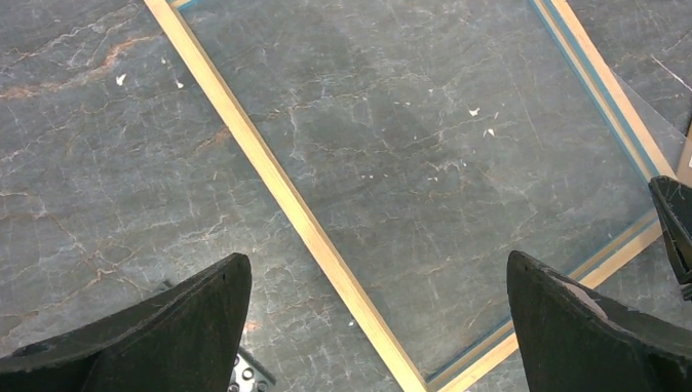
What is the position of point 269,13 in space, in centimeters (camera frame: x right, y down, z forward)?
(-6.8, -16.5, 41.1)

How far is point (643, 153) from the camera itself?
41.7cm

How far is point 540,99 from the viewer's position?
0.426 m

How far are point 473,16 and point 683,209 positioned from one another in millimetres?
254

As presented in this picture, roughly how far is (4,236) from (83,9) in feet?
0.653

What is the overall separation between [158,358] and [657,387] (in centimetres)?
9.0

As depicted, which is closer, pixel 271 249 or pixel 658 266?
pixel 271 249

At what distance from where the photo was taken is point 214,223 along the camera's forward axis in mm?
390

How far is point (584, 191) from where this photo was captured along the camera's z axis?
421mm

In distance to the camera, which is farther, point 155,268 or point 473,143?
point 473,143

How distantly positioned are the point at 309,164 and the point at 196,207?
0.103 metres

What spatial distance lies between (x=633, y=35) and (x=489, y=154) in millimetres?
210

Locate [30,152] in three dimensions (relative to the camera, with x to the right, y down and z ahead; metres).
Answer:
(-0.257, -0.035, 0.384)

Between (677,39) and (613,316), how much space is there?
0.505 m

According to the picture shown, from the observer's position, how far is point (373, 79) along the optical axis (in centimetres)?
41.4

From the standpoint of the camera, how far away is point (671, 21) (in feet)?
1.466

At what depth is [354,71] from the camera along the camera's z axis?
413 mm

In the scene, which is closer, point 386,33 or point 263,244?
point 263,244

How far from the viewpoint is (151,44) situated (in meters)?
0.400

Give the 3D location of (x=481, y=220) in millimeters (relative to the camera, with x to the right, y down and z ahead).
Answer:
(128, 23, 409)

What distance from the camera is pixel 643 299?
1.360 ft
